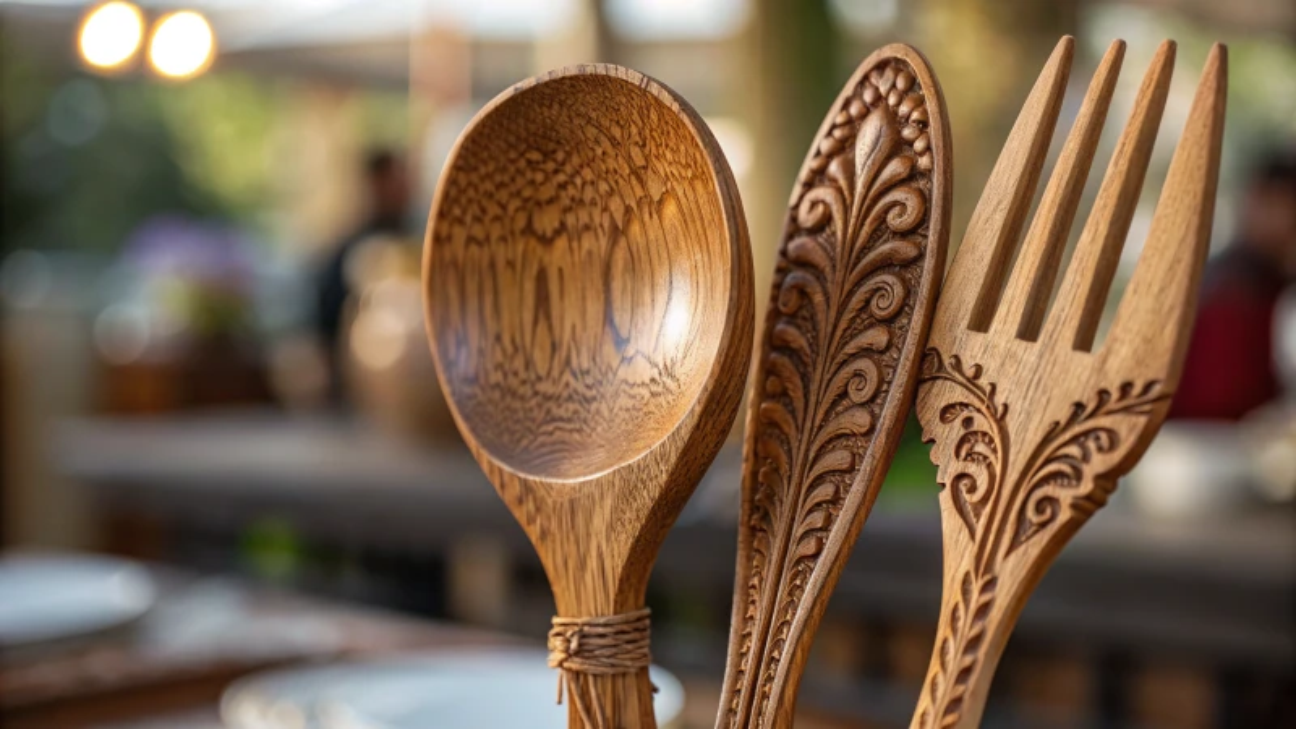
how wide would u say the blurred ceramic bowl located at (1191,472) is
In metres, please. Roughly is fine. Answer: 0.22 m
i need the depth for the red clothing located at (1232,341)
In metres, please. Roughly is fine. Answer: 4.63 m
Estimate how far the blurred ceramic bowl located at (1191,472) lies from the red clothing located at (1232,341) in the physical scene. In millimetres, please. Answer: 1181 mm
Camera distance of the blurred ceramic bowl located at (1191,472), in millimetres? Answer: 3535 mm
